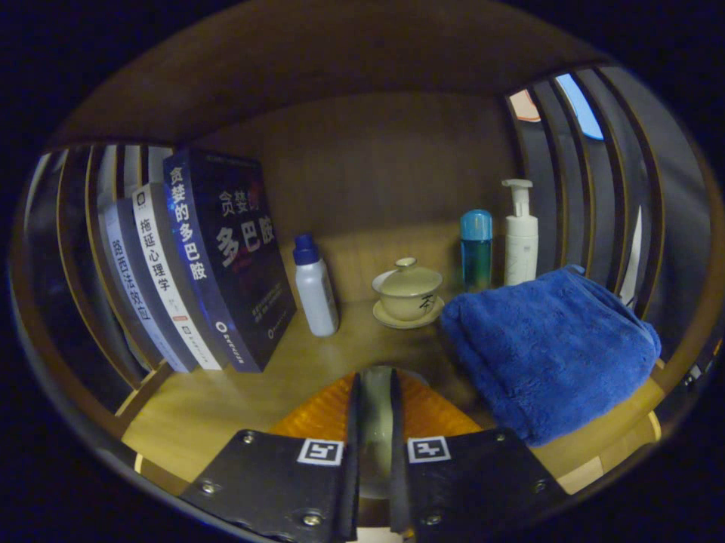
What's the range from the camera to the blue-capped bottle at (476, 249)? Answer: Its depth is about 25 centimeters.
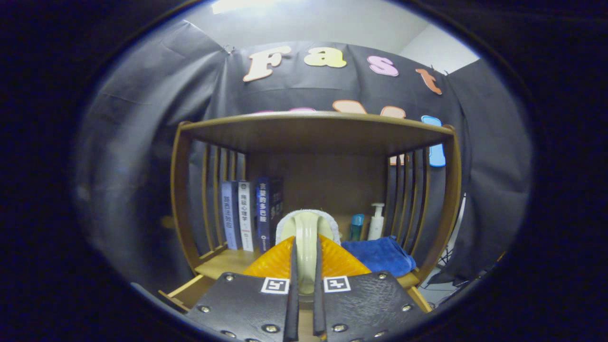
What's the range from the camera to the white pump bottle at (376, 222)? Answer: Its depth is about 45 centimeters.
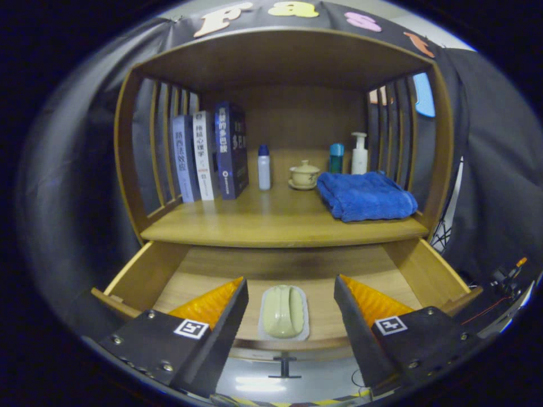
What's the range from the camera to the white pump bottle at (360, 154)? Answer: Its depth is about 45 centimeters.
